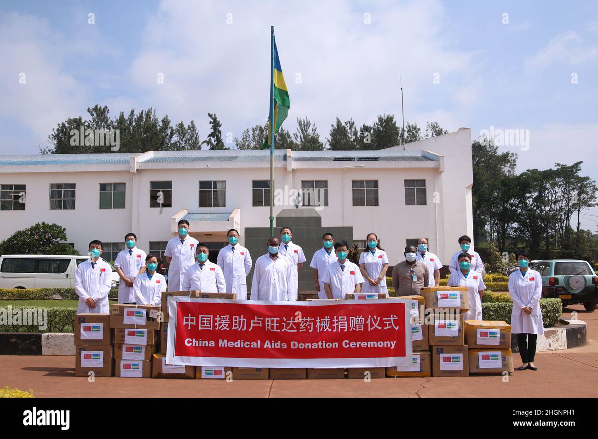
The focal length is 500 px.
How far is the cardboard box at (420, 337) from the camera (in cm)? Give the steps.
Endpoints: (420, 323), (420, 351)
True span ~ 35.2 cm
Span in pixels = 351 - 323 = 28 px
Depth = focal length * true span / span in pixels = 500 * 35.2 / 28 = 628.6 cm
